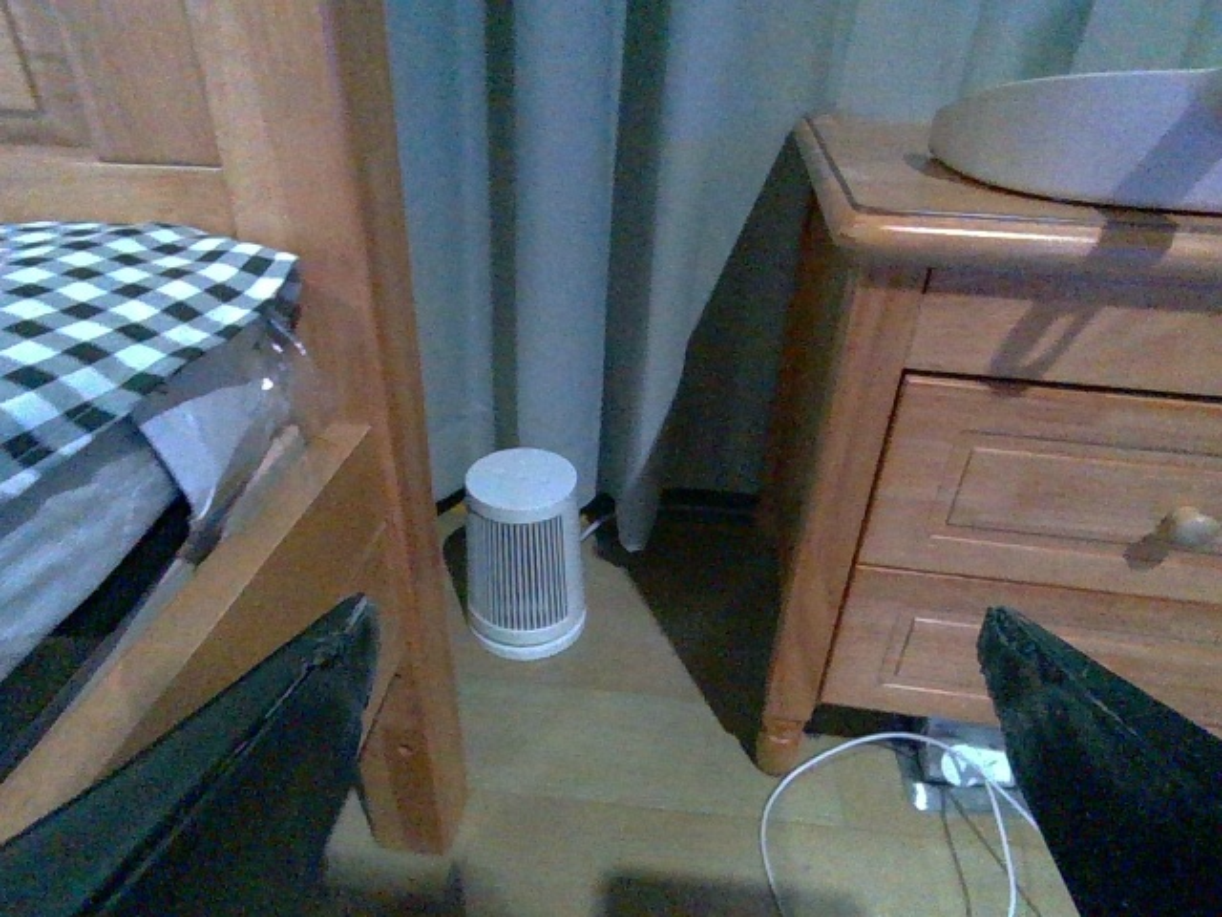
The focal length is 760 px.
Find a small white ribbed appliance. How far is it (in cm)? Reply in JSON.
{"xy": [524, 535], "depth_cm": 76.1}
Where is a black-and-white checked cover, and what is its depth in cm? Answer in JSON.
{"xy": [107, 306], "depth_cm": 26.9}
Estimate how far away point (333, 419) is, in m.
0.394
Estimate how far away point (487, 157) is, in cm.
77.4
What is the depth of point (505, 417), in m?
0.934
